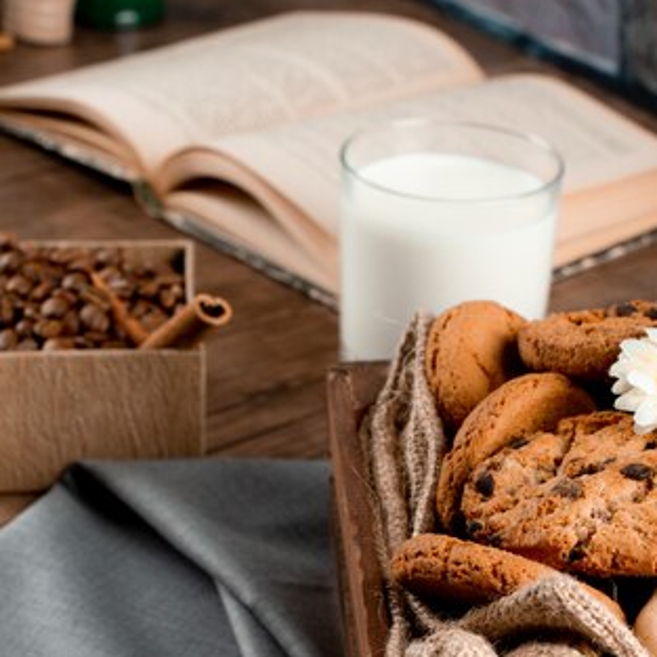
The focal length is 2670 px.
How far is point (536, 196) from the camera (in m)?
0.870
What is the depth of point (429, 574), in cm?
66.1
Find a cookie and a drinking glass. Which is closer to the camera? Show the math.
Cookie: pixel (613, 498), depth: about 66.6 cm
Drinking glass: pixel (441, 225), depth: about 86.3 cm
Comparison: 66.6 < 86.3
Closer: cookie
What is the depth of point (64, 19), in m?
1.208
